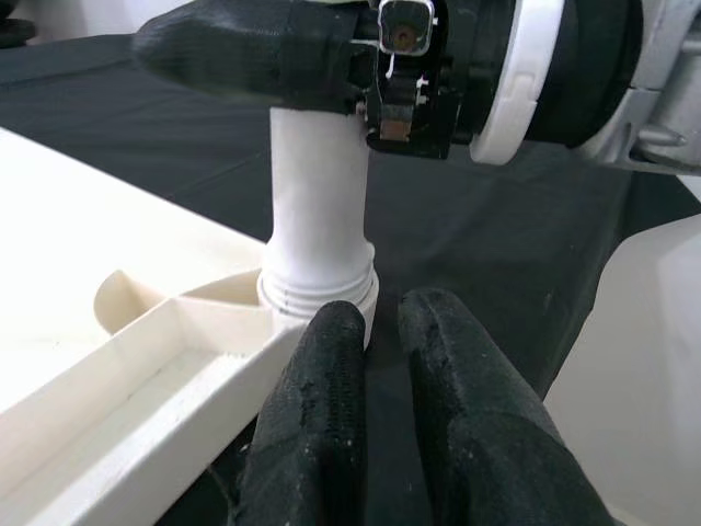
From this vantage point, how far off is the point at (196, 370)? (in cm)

Around 20.9 cm.

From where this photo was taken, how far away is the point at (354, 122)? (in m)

Roughly 0.152 m.

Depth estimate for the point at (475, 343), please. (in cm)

The depth is 7.4 cm.

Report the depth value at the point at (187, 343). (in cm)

Roughly 21.9 cm.

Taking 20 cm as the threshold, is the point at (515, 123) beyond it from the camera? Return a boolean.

False

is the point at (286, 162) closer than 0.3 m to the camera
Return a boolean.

True

